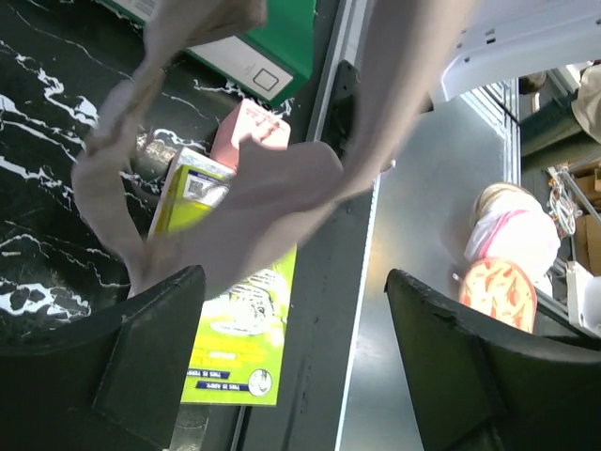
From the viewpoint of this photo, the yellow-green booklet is 0.327 meters away.
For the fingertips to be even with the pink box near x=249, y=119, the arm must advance 0.237 meters.
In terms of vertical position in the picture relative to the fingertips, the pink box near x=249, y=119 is further up.
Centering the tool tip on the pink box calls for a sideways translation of 0.052 meters left.
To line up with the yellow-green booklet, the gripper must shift left.
